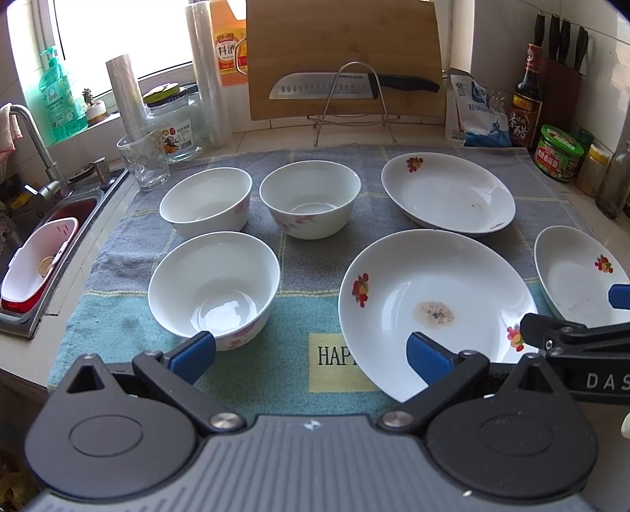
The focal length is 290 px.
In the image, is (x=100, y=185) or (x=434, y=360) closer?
(x=434, y=360)

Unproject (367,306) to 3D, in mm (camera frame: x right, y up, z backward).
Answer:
(44, -34, -221)

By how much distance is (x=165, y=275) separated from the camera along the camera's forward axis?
0.746ft

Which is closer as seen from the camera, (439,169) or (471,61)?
(439,169)

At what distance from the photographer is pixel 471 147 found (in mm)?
459

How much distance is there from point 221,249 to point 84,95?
0.67 m

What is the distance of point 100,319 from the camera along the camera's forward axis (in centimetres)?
25.9

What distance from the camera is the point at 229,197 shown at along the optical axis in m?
0.35

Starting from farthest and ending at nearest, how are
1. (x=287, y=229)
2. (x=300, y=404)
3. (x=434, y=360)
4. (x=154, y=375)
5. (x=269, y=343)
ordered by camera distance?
1. (x=287, y=229)
2. (x=269, y=343)
3. (x=300, y=404)
4. (x=434, y=360)
5. (x=154, y=375)

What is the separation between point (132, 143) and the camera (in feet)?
1.19

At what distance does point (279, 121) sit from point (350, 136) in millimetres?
157

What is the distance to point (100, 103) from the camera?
1.678ft

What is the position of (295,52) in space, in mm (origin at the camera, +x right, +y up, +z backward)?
(-25, 354, -404)

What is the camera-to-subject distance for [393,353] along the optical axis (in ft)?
0.65

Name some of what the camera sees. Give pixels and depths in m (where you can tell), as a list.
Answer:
- rack (334, 84): 0.418 m
- towel (335, 256): 0.296 m
- sink (18, 324)
- large stained plate (435, 309): 0.221 m
- glass (144, 162)

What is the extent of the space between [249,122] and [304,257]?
395mm

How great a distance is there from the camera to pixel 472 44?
1.327 ft

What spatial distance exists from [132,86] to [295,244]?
463 millimetres
